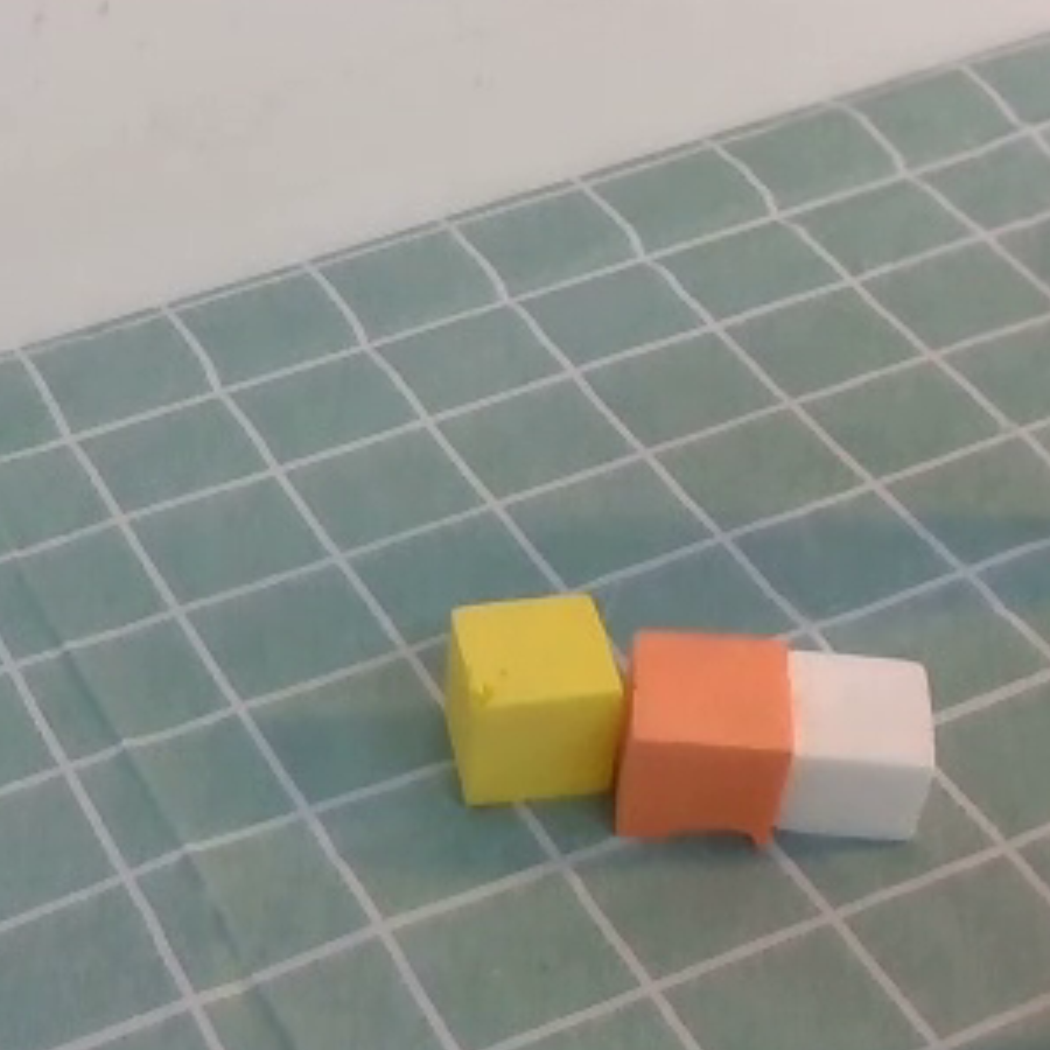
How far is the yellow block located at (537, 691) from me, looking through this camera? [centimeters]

49.6 centimeters, roughly.

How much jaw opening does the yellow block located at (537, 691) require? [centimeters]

Looks like 4.1 centimeters.

